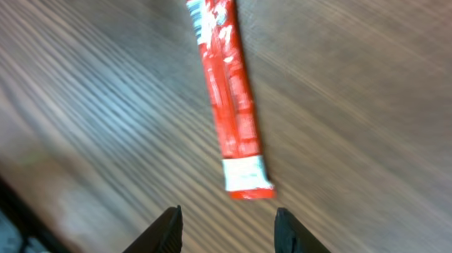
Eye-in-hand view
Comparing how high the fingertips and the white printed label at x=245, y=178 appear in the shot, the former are lower.
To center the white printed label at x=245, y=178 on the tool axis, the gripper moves 1 cm to the right and 5 cm down.
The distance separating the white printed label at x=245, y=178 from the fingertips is 10 cm.
